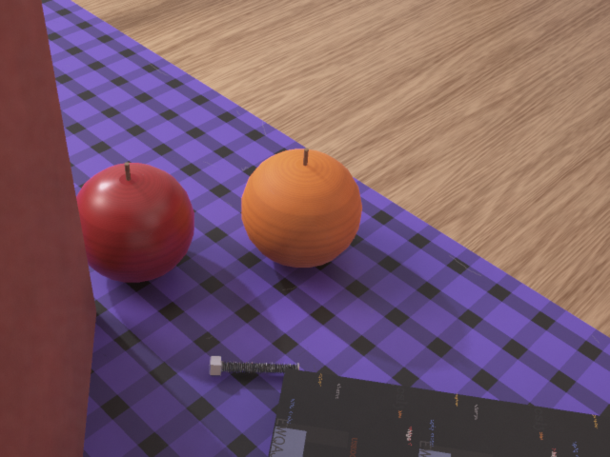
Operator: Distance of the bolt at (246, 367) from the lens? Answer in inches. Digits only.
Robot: 15.3
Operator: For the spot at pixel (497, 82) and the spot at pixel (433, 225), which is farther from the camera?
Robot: spot at pixel (497, 82)
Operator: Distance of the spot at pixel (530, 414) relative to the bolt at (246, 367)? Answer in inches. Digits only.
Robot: 5.4
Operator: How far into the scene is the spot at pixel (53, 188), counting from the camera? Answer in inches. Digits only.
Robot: 12.1
